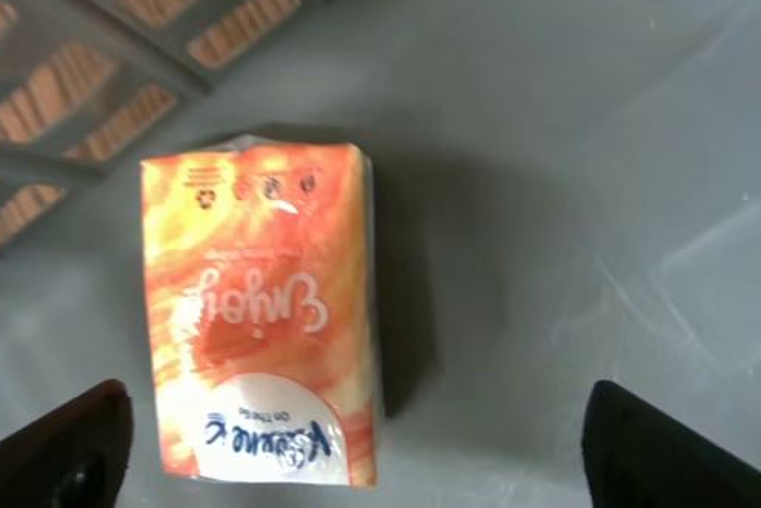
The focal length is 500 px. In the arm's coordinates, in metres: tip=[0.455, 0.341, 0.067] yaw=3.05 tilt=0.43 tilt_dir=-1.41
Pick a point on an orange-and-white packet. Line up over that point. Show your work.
Orange-and-white packet: pixel (257, 214)
Where the gripper would land: (352, 385)
Error right in the picture ≈ -0.021 m
Error up in the picture ≈ 0.037 m
Picture right, in the arm's axes = (cos(yaw), sin(yaw)) = (cos(3.05), sin(3.05)) = (-0.996, 0.091)
Picture up, in the arm's axes = (-sin(yaw), cos(yaw)) = (-0.091, -0.996)
Move = error right × picture right + error up × picture up = -0.021 × (-0.996, 0.091) + 0.037 × (-0.091, -0.996) = (0.018, -0.039) m
Goal = tip + move = (0.455, 0.341) + (0.018, -0.039) = (0.473, 0.302) m
Distance to move = √(0.018² + (-0.039)²) = 0.043 m
Lined up before moving (within 0.02 m)? 0.043 ≥ 0.02, so no
